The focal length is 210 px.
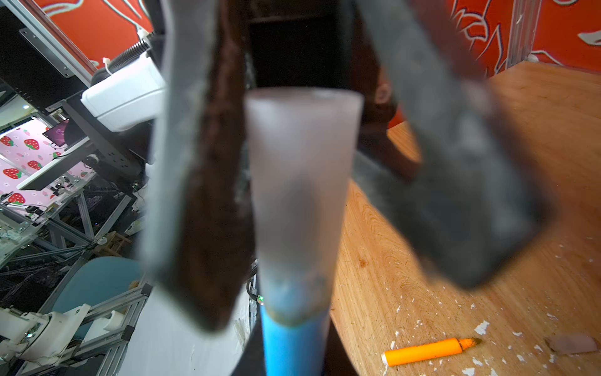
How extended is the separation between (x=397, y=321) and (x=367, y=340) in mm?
52

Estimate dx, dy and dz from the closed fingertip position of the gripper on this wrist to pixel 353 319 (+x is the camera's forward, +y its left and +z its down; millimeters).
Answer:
(256, -102, 164)

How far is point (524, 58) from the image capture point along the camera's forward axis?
22.99 inches

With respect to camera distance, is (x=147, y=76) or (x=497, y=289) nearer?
(x=147, y=76)

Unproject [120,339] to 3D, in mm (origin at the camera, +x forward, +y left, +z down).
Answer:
(550, 451, 386)

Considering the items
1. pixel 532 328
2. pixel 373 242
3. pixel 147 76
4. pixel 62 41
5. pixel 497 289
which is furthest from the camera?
pixel 62 41

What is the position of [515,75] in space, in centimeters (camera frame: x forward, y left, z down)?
(54.7, -57.8, -25.8)

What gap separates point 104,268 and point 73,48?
1.01 metres

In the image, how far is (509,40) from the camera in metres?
0.58

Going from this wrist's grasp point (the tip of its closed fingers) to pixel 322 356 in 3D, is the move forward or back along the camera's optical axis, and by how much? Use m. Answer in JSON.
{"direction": "back", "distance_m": 0.032}

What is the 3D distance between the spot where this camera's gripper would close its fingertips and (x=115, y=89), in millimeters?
310

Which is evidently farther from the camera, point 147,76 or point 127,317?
point 127,317

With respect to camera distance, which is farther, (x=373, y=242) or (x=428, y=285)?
(x=373, y=242)

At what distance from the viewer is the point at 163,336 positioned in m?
0.51

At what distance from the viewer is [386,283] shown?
1.194 ft

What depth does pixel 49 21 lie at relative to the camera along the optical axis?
46.1 centimetres

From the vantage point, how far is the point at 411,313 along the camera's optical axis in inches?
12.58

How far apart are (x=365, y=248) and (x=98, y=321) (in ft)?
2.75

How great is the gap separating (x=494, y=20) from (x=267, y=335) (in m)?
0.85

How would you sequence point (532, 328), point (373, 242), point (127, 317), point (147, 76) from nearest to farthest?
point (147, 76) → point (532, 328) → point (373, 242) → point (127, 317)

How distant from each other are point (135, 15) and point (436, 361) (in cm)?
81.2

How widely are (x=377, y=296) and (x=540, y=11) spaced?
2.487 ft

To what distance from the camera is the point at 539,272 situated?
0.944 ft

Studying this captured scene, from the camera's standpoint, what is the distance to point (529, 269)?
29.4 cm

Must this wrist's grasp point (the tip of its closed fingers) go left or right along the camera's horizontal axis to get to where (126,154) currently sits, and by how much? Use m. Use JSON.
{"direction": "left", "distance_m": 0.246}

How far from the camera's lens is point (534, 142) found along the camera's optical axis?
1.341 feet

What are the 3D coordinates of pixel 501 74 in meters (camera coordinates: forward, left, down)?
(0.574, -0.569, -0.273)
